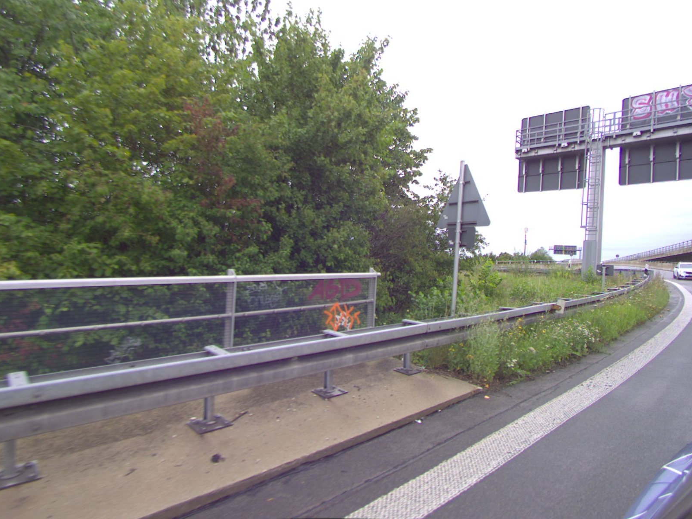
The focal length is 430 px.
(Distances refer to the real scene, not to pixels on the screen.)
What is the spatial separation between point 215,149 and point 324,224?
2526 millimetres

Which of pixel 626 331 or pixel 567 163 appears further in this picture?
pixel 567 163

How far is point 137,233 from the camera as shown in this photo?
487 cm

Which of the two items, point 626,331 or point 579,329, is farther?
point 626,331

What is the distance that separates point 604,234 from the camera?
21963 mm

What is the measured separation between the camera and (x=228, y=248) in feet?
19.0

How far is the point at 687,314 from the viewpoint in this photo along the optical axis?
489 inches

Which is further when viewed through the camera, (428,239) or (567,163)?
(567,163)

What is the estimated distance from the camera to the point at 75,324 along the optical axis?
531 centimetres

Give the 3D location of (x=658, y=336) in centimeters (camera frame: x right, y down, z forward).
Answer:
(623, 147, 879)

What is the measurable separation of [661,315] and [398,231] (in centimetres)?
848

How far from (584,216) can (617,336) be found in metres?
15.0

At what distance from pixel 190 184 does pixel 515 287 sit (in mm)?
9651

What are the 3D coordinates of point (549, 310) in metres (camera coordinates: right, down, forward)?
(2.93, 0.71, 6.32)

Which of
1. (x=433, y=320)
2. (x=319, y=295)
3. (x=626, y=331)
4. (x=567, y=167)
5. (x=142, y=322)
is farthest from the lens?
(x=567, y=167)

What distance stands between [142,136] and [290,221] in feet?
7.36

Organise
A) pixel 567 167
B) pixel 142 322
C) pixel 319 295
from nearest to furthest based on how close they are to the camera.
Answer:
pixel 142 322 → pixel 319 295 → pixel 567 167

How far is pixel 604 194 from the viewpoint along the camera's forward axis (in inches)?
859

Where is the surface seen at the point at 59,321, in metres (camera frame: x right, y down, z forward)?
(-3.40, 0.71, 4.98)

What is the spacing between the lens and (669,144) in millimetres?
20784

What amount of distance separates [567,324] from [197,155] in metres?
6.66

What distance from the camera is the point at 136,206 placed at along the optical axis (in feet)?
16.5

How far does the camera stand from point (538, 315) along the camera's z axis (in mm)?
7189
